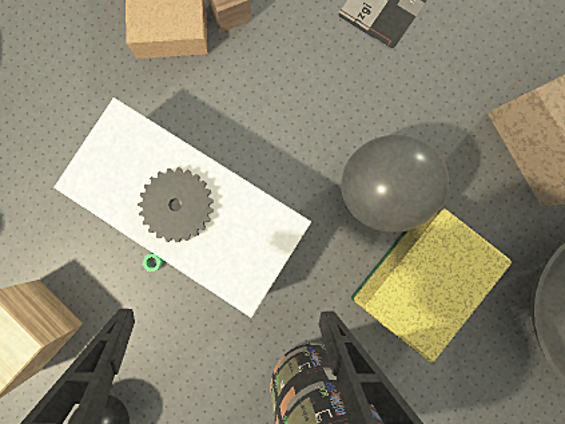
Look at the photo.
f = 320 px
**Question:** Is the nut at <147, 265> less than 38 cm from the camera?
A. No B. Yes
**Answer:** B. Yes

**Question:** What's the camera depth reading for the cube at <8, 339>?
A. 33.4 cm B. 18.8 cm
**Answer:** B. 18.8 cm

**Question:** Say whether the sponge at <432, 282> is located less than 10 cm from the camera that shot this.
A. No B. Yes
**Answer:** A. No

**Question:** How much is the distance from the can at <309, 400> to the gear at <162, 202>?
A. 19.9 cm B. 6.9 cm C. 9.8 cm D. 14.0 cm
**Answer:** D. 14.0 cm

